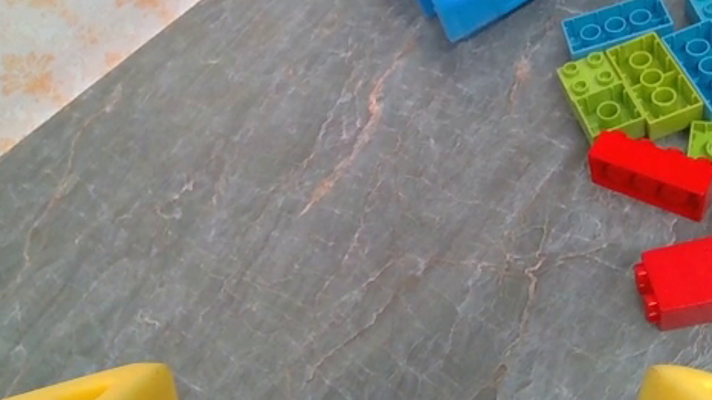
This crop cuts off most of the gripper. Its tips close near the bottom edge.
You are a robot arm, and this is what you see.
fingertips to the red lego at <654, 174> along approach axis (millimetres) = 217
left/right shift for the red lego at <654, 174> (millimetres; use signs: + is left) = -132
